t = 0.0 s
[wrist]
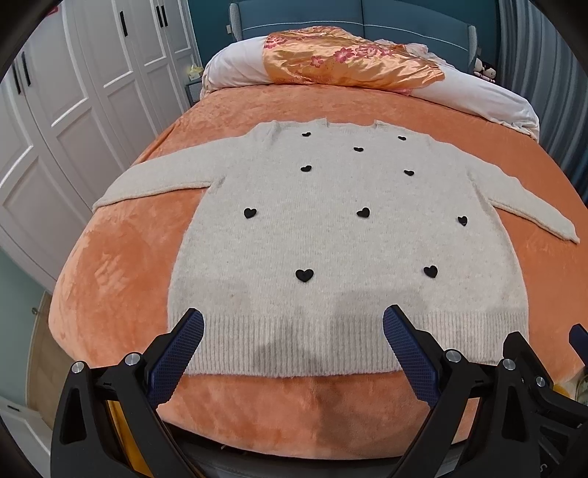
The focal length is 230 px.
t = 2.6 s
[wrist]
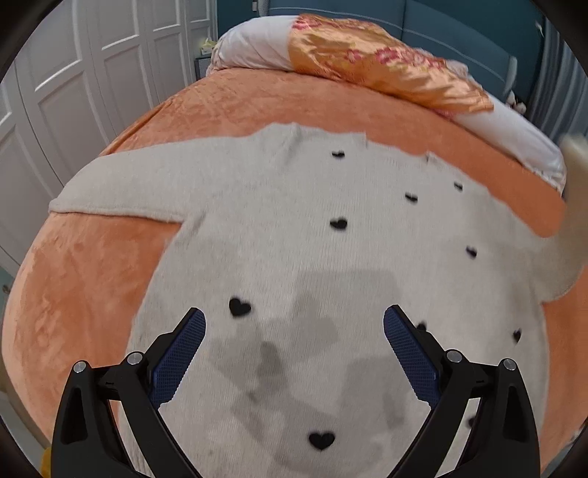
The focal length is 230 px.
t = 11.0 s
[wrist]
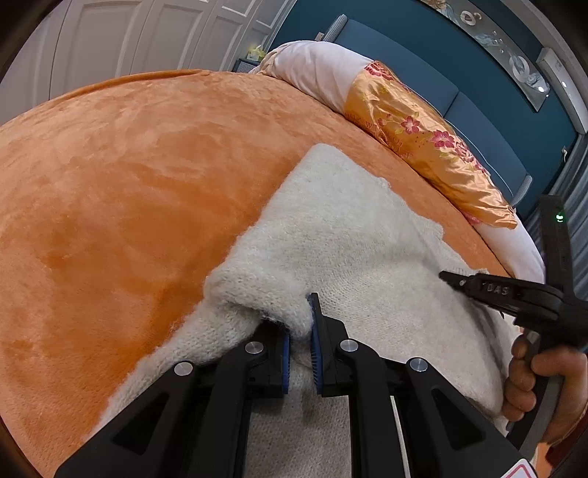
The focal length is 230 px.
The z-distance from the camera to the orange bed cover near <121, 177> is 103 millimetres.
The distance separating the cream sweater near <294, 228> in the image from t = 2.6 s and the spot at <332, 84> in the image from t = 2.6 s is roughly 603 millimetres.
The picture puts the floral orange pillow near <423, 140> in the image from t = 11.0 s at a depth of 551 millimetres.
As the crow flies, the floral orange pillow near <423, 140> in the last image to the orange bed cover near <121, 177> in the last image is 720 millimetres.
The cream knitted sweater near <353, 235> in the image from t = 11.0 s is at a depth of 141 millimetres.
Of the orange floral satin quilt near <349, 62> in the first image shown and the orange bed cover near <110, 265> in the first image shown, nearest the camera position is the orange bed cover.
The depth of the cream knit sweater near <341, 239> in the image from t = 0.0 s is 282 millimetres.
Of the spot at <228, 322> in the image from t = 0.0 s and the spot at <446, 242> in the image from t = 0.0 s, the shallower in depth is the spot at <228, 322> in the image from t = 0.0 s.
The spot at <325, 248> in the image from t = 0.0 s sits 277 millimetres from the camera.
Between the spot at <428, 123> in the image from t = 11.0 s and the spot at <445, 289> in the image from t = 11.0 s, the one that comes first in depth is the spot at <445, 289> in the image from t = 11.0 s.
